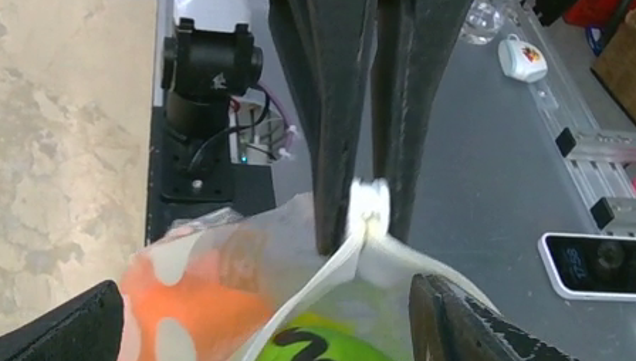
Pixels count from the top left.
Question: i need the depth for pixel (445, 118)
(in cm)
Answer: Roughly 77.6 cm from the viewpoint.

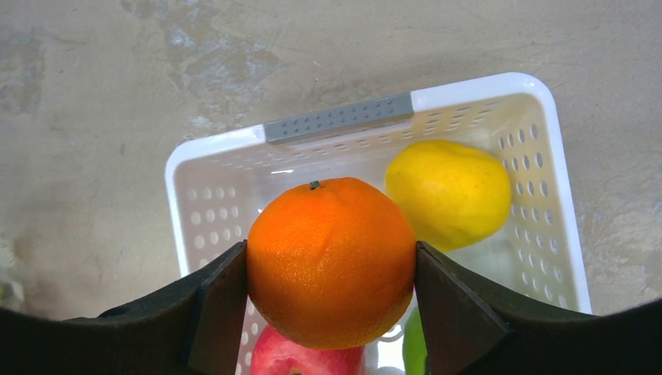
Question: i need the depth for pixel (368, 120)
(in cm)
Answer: Roughly 17.2 cm from the viewpoint.

